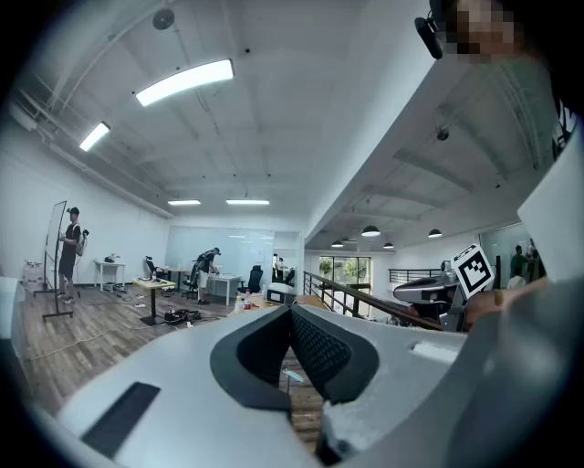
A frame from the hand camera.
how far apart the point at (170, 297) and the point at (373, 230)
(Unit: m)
I get 6.18 m.
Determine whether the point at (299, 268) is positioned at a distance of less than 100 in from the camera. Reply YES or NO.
NO
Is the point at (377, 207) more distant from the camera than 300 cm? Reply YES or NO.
YES
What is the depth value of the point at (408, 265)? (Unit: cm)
Close to 604 cm.
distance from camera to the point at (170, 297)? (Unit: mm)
Estimated at 3050 mm.
